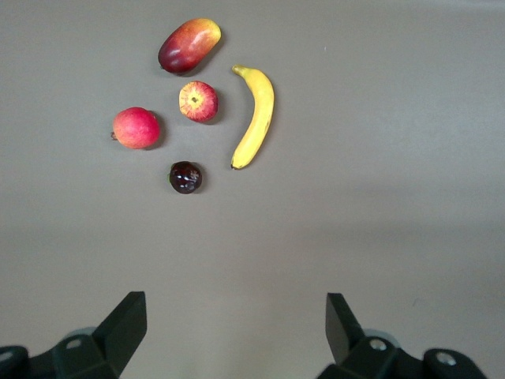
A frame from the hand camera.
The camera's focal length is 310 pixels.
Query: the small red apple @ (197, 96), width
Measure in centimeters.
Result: Probably around 6.5 centimeters.
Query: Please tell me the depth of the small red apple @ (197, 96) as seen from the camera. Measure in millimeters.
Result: 522 millimeters from the camera.
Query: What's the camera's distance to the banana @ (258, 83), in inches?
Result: The camera is 21.4 inches from the banana @ (258, 83).
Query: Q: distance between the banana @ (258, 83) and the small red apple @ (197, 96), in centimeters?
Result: My estimate is 11.1 centimeters.
